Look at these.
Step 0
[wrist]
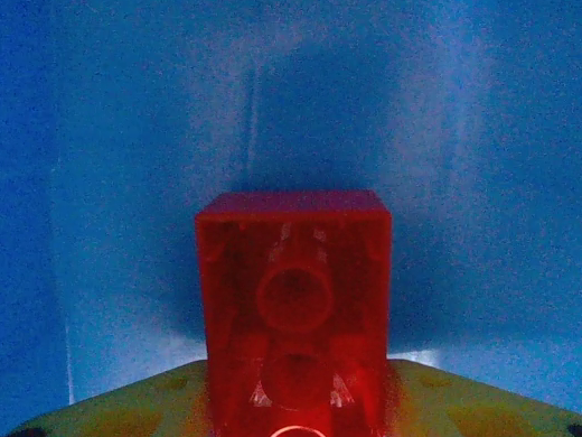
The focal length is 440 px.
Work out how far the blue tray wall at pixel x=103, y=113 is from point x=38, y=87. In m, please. 0.013
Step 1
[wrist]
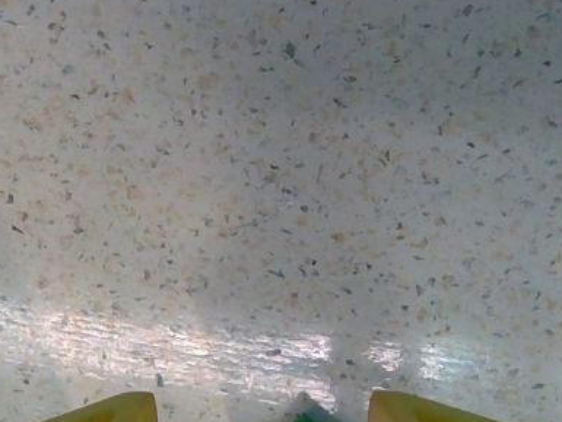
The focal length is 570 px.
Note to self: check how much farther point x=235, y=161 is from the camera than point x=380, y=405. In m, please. 0.088
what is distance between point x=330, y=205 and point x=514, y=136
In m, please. 0.057
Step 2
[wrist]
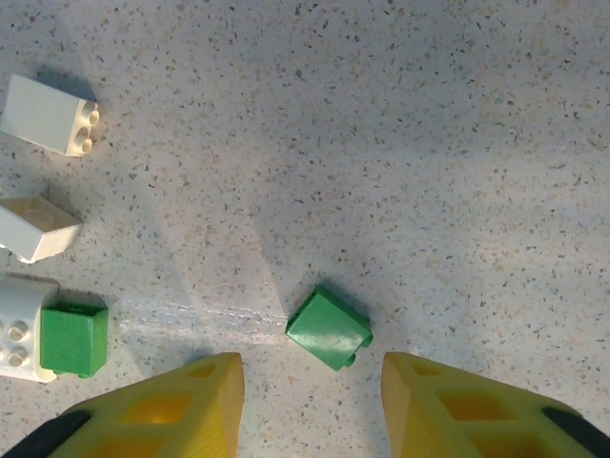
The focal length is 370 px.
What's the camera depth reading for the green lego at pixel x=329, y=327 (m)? 0.208
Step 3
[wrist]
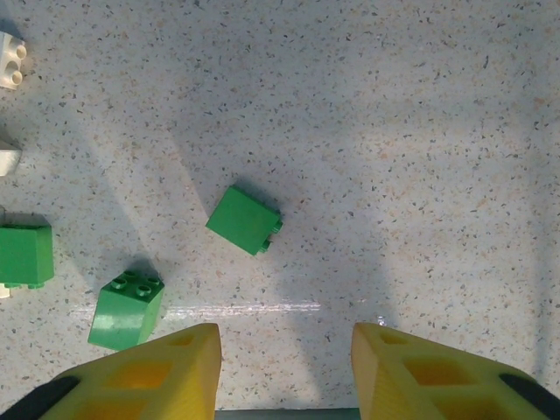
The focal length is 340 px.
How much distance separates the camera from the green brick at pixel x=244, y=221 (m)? 0.223
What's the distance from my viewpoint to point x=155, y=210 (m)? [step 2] 0.217
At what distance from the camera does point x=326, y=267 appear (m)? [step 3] 0.244
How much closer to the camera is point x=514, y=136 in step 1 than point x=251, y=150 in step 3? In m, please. 0.061
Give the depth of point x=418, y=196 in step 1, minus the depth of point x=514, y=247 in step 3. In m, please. -0.068
